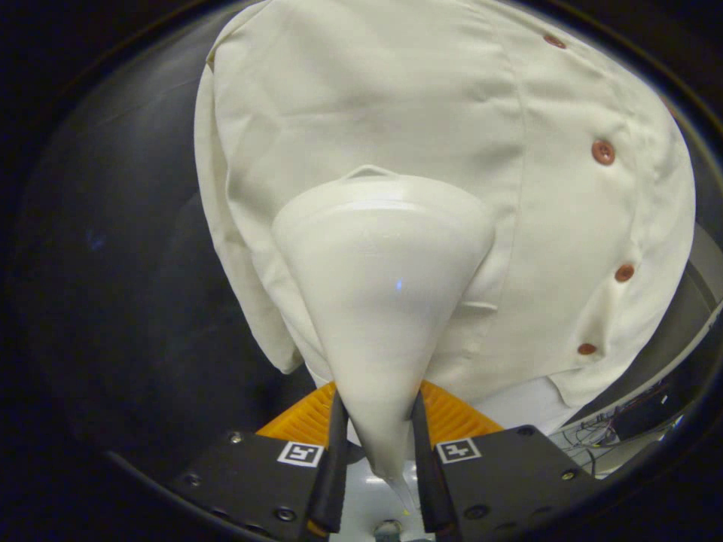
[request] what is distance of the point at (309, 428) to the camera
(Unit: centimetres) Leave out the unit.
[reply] 8.3
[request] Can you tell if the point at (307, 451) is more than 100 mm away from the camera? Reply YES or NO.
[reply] NO
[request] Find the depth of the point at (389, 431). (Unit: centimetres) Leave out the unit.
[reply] 9.6
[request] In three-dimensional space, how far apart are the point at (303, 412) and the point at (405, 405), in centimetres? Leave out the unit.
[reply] 5.1
